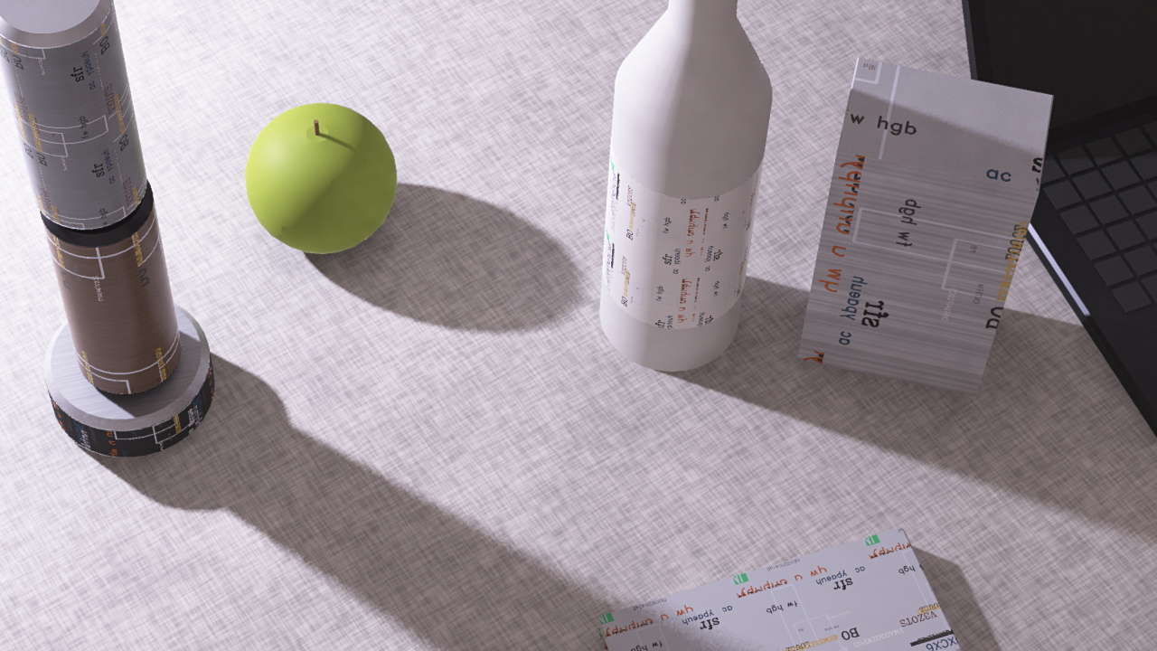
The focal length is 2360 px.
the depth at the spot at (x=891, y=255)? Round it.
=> Estimated at 1.2 m.
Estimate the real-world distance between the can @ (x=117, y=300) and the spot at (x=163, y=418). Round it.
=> I'd say 0.1 m.
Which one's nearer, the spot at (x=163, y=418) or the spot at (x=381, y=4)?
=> The spot at (x=163, y=418).
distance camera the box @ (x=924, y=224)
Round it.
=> It's roughly 1.2 m from the lens.
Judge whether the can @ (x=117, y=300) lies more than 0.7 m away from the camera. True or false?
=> True
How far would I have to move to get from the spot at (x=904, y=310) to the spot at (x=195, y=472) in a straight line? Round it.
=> Roughly 0.4 m in a straight line.
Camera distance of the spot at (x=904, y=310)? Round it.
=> It's 1.2 m away.
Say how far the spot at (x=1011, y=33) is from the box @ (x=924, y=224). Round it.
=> Close to 0.2 m.
